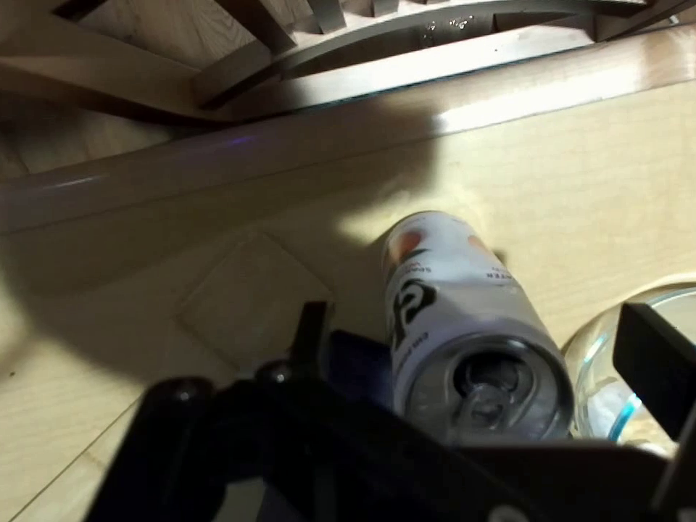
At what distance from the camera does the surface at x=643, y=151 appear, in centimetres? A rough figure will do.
28 cm or so.

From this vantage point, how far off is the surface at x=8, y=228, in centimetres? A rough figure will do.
Depth: 30 cm.

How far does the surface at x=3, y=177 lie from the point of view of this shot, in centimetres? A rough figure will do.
110 cm.

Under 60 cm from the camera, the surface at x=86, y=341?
Yes.

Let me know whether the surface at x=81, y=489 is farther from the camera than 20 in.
No.

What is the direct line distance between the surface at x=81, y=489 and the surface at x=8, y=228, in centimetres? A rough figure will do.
The distance is about 17 cm.

